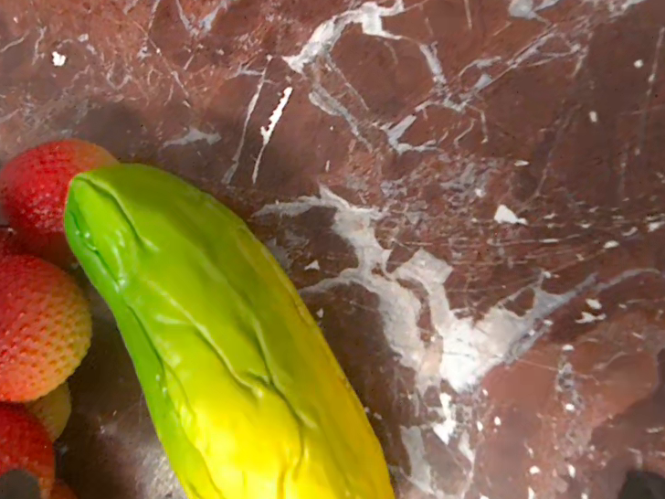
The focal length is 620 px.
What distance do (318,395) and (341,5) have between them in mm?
114

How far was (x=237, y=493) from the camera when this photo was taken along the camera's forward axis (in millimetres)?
161

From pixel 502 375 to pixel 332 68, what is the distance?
0.102 metres

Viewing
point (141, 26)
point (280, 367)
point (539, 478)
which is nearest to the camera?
point (280, 367)

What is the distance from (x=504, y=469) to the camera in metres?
0.187

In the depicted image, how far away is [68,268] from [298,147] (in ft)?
0.274

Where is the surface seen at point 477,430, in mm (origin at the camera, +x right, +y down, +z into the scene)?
(41, 47, 189)

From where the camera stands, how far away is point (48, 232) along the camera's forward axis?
0.192 metres

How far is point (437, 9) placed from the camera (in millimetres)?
189

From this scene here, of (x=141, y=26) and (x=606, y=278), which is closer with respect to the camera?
(x=606, y=278)

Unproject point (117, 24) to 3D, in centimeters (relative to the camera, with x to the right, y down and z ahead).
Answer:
(-8.1, -7.9, 22.0)

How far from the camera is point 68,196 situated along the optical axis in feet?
0.578

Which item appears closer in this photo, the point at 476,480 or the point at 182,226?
the point at 182,226

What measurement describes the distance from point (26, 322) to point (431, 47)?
140 millimetres

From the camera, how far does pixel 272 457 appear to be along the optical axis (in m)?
0.159

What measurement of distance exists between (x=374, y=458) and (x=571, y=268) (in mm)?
74

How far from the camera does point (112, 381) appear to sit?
0.728 feet

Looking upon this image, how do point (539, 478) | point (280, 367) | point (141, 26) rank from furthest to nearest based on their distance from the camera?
point (141, 26) → point (539, 478) → point (280, 367)

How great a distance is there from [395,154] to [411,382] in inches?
2.53

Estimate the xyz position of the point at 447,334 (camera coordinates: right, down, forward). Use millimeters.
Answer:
(34, 22, 191)

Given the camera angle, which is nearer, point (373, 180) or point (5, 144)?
point (373, 180)

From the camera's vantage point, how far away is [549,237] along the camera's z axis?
0.182 meters

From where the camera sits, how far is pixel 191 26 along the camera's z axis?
0.696 ft
